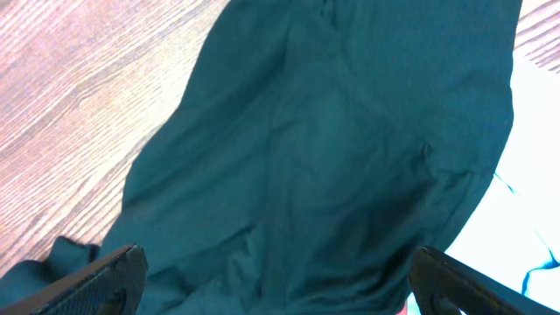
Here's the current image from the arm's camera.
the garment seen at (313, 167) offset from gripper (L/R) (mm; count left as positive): -34
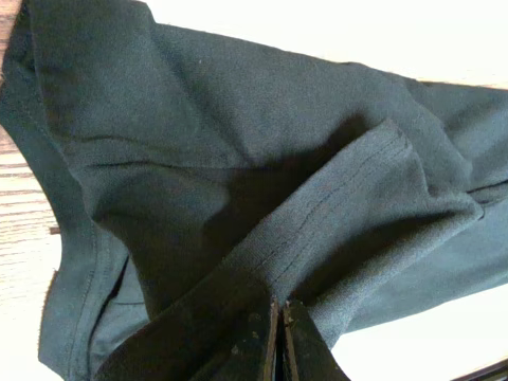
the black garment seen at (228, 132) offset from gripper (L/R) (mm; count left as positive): +29
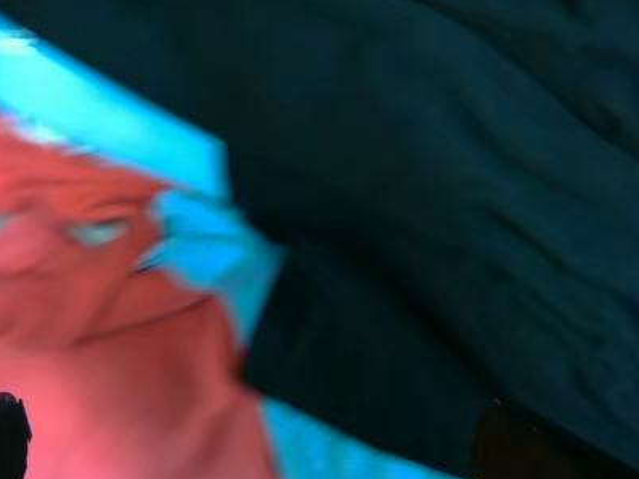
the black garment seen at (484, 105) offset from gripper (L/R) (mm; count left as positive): -83
